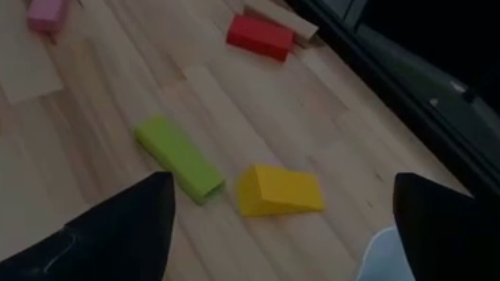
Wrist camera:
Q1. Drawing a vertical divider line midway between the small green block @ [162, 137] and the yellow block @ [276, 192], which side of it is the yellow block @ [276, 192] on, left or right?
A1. right

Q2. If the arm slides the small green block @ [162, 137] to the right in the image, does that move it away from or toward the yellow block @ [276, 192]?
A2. toward

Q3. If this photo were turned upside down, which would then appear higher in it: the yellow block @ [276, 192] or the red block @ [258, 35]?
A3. the yellow block

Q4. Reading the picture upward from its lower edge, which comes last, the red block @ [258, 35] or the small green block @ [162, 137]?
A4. the red block

